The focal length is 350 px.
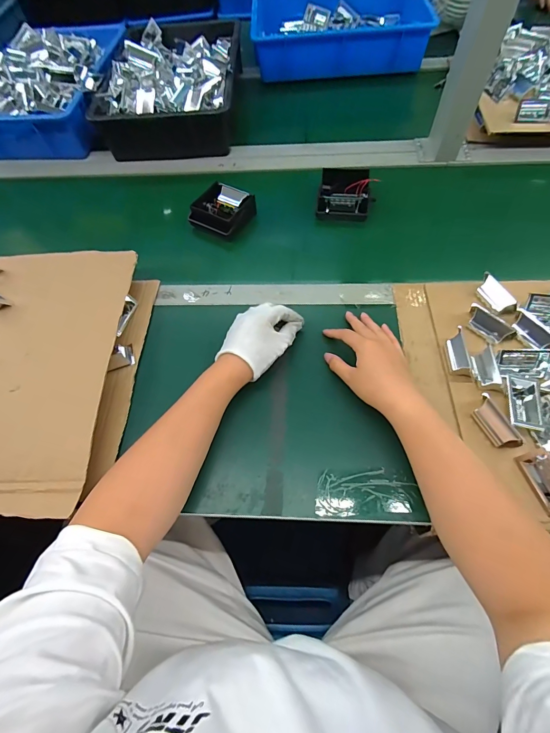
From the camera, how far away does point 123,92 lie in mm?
677

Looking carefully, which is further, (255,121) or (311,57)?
(255,121)

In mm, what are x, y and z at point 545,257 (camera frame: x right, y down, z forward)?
(635, -257, 819)

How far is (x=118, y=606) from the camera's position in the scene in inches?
11.49

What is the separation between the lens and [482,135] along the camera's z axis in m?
0.688

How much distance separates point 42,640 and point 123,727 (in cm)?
8.0

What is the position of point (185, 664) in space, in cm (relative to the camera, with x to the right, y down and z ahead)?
(-7.5, 25.0, 29.2)

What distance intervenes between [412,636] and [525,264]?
0.814 m

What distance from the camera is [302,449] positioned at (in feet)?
1.378

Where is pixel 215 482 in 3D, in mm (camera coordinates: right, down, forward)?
(-71, 137, 413)

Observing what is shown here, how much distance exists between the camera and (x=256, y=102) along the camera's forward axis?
35.91 inches

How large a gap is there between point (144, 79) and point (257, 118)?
325 mm

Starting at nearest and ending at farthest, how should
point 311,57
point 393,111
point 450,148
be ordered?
point 450,148 < point 311,57 < point 393,111

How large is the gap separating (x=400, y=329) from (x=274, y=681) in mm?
412

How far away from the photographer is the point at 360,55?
820 millimetres

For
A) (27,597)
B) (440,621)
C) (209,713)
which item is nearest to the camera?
(209,713)

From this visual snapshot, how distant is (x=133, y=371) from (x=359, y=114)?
94.6 cm

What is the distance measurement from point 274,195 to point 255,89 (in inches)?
11.24

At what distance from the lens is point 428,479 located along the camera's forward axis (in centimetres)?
36.0

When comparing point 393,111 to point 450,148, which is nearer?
point 450,148

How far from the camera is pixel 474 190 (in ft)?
2.488

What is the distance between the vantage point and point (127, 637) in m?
0.298

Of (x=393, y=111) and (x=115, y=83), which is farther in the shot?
(x=393, y=111)
